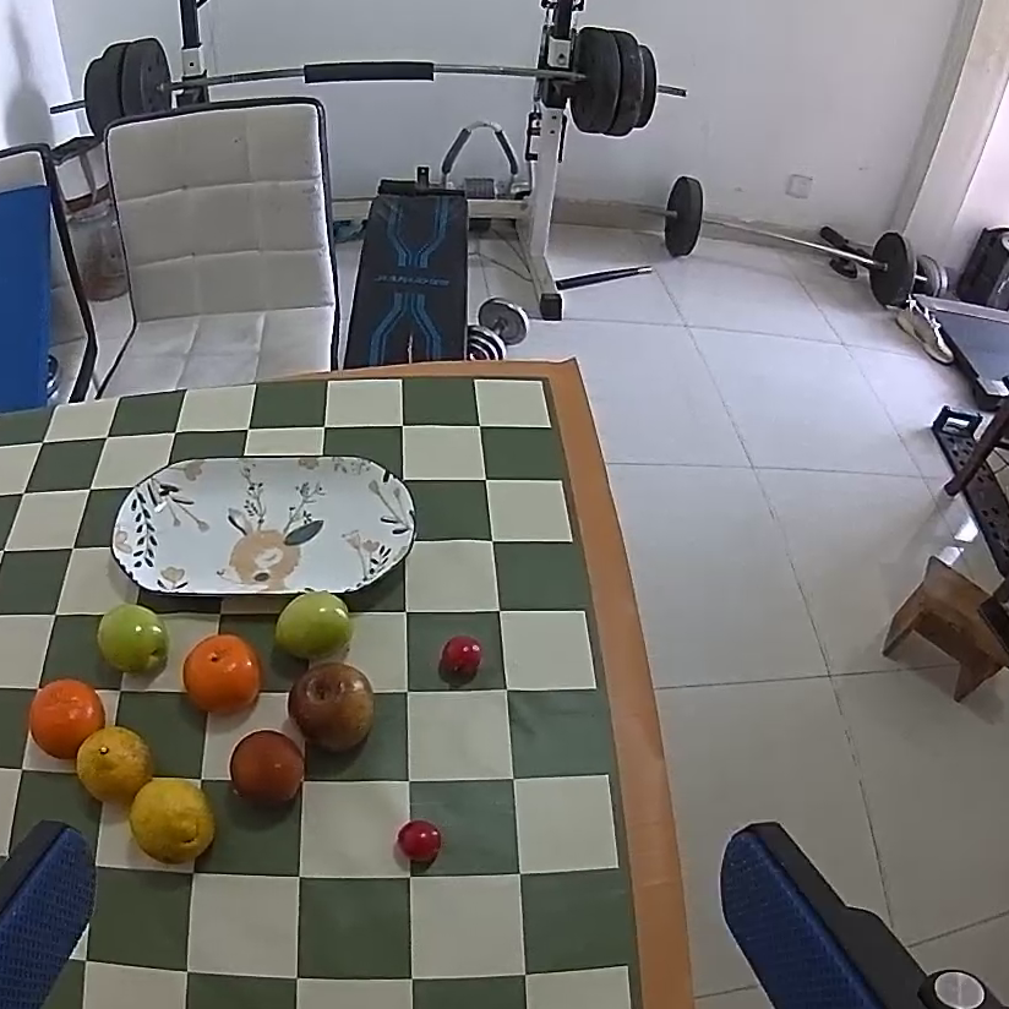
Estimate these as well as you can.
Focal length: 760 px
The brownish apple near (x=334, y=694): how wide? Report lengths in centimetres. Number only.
6.0
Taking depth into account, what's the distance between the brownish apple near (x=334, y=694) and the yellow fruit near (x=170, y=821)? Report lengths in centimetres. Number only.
14.4
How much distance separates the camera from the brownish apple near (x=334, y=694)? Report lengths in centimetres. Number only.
52.3
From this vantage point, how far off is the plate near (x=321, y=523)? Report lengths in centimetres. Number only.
66.2
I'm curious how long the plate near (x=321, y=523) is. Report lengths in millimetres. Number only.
268
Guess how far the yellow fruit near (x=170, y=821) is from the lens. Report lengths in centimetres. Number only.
47.7
